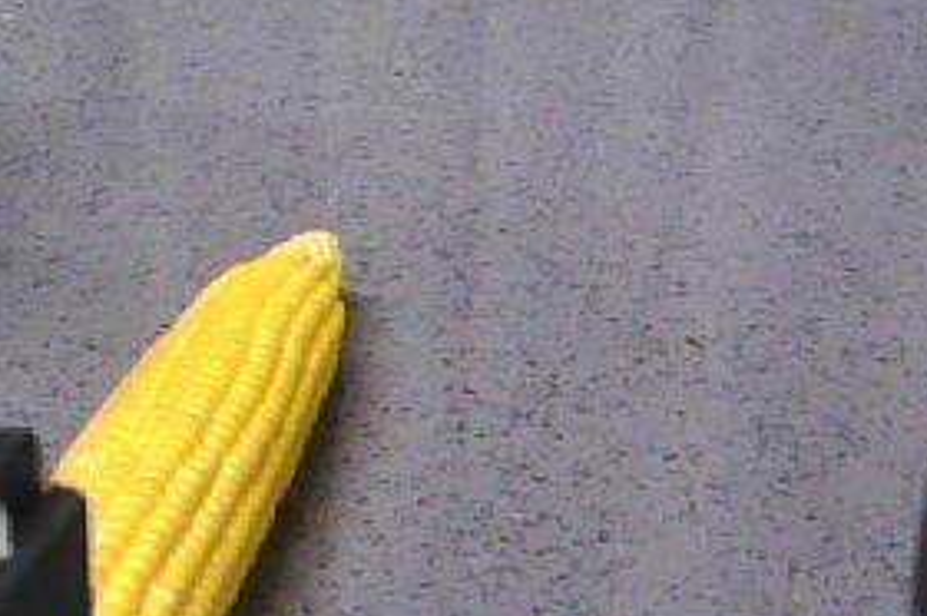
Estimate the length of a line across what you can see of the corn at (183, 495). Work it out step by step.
Actual span ≈ 4.7 cm
Edges: (75, 443), (263, 535)
Apparent span = √((263 - 75)² + (535 - 443)²) = 209 px
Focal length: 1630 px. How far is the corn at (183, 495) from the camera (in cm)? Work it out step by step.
Depth = focal length · actual span / apparent span = 1630 · 4.7 / 209 = 36.7 cm
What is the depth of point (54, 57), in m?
0.624
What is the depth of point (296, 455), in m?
0.401
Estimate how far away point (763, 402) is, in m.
0.461
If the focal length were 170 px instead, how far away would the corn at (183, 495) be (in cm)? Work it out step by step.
Depth = focal length · actual span / apparent span = 170 · 4.7 / 209 = 3.8 cm
